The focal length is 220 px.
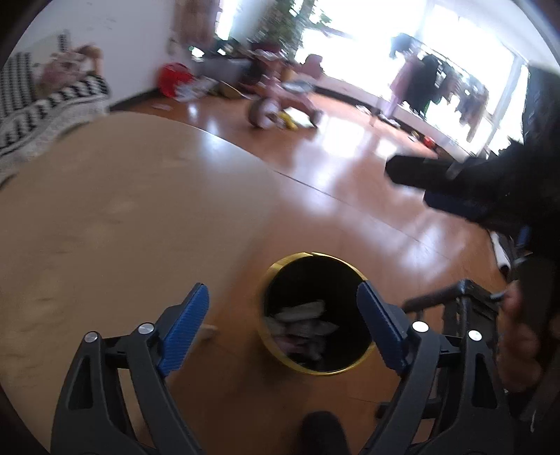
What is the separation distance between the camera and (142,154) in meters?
0.252

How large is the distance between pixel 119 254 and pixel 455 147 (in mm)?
2756

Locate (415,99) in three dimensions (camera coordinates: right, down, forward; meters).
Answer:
(1.405, -1.326, 1.620)

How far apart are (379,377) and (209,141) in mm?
746

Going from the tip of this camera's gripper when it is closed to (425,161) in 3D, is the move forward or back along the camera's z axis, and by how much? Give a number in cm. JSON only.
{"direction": "back", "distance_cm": 4.7}

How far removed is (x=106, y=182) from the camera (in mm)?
204

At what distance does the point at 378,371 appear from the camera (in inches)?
19.74

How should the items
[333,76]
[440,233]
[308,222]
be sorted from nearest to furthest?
[308,222] < [440,233] < [333,76]

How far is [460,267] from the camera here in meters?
0.898

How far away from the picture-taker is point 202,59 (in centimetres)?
176.1

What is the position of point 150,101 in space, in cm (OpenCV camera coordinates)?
(-122.4, -117.2, 148.6)

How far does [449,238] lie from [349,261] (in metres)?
0.863

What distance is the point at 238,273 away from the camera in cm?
18.0

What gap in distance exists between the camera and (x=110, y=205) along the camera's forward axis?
185 millimetres

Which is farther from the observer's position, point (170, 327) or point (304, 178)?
point (304, 178)

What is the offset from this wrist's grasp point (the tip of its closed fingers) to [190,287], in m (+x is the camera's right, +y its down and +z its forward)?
(-0.072, 0.013, 0.025)

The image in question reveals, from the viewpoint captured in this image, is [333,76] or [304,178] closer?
[304,178]

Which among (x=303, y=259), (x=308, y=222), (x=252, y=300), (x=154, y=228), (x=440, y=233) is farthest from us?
(x=440, y=233)

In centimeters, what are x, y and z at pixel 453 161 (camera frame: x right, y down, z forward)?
(7.7, -2.9, 6.9)

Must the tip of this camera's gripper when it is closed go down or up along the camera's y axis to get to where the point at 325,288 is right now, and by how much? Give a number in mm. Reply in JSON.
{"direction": "down", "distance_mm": 117}

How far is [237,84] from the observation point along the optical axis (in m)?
1.902

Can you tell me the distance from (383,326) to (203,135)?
0.344 meters

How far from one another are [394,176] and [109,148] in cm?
38.6

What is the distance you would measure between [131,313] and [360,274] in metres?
0.411

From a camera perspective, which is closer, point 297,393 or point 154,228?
point 154,228

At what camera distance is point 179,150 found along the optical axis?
271mm

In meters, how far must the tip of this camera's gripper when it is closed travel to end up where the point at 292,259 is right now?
0.295
